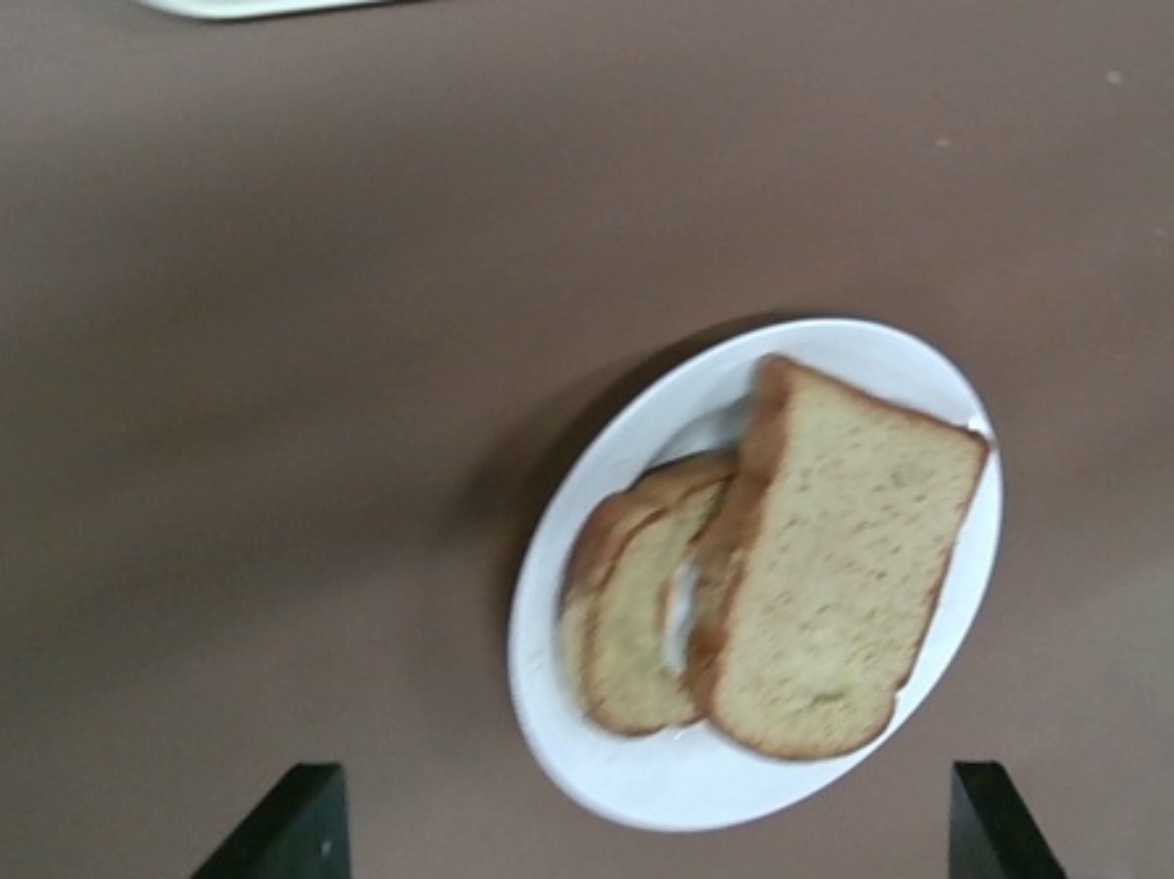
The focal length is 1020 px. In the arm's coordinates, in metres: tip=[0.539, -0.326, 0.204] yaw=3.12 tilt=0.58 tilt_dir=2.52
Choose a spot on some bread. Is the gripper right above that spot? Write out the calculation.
Bread: pixel (822, 556)
Going straight down, the gripper lands at: (377, 375)
Offset right in the picture: about 0.138 m
Offset up in the picture: about -0.081 m
Picture right, in the arm's axes = (cos(yaw), sin(yaw)) = (cos(3.12), sin(3.12)) = (-1.000, 0.022)
Picture up, in the arm's axes = (-sin(yaw), cos(yaw)) = (-0.022, -1.000)
Move = offset right * picture right + offset up * picture up = 0.138 * (-1.000, 0.022) + (-0.081) * (-0.022, -1.000) = (-0.136, 0.084) m
Goal = tip + move = (0.539, -0.326) + (-0.136, 0.084) = (0.403, -0.242) m
Length of the move = sqrt((-0.136)^2 + 0.084^2) = 0.160 m
Lined up (within 0.02 m)? 0.160 >= 0.02, so no
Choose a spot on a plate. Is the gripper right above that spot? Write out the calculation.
Plate: pixel (675, 780)
Going straight down, the gripper lands at: (377, 375)
Offset right in the picture: about 0.088 m
Offset up in the picture: about -0.192 m
Picture right, in the arm's axes = (cos(yaw), sin(yaw)) = (cos(3.12), sin(3.12)) = (-1.000, 0.022)
Picture up, in the arm's axes = (-sin(yaw), cos(yaw)) = (-0.022, -1.000)
Move = offset right * picture right + offset up * picture up = 0.088 * (-1.000, 0.022) + (-0.192) * (-0.022, -1.000) = (-0.084, 0.194) m
Goal = tip + move = (0.539, -0.326) + (-0.084, 0.194) = (0.455, -0.132) m
Length of the move = sqrt((-0.084)^2 + 0.194^2) = 0.211 m
Lined up (within 0.02 m)? 0.211 >= 0.02, so no
